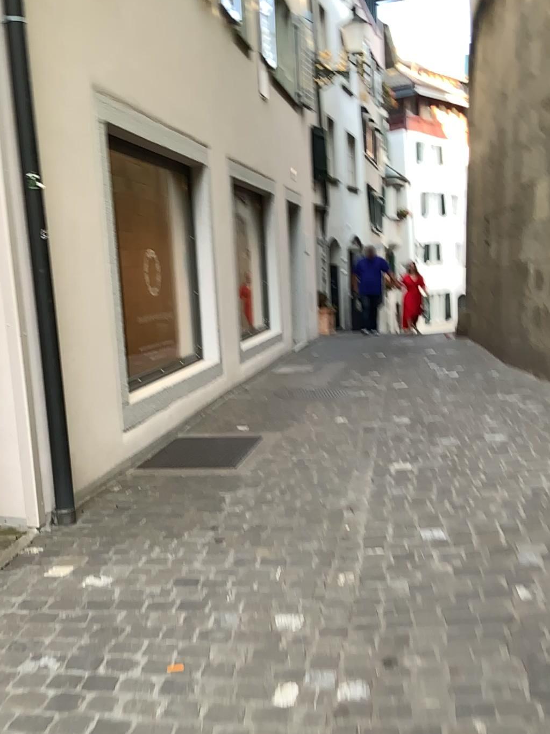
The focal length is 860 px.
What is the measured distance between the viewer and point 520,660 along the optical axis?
2518 millimetres

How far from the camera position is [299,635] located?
9.18 feet

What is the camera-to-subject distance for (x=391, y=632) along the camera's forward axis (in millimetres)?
2782

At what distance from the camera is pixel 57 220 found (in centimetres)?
437

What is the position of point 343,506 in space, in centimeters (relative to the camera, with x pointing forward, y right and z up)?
(421, 33, -69)

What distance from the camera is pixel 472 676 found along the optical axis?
8.05 ft

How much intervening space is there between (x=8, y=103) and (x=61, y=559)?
6.65 ft

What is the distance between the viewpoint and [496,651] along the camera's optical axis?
8.46 ft

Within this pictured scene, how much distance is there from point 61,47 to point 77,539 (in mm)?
2563

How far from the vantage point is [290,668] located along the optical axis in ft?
8.47

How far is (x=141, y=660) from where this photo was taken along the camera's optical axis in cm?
265

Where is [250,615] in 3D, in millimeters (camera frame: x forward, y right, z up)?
(2972, -85, -867)

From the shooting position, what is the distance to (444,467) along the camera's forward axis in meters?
4.76

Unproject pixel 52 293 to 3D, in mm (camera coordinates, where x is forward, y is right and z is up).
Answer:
(4160, -1077, 356)
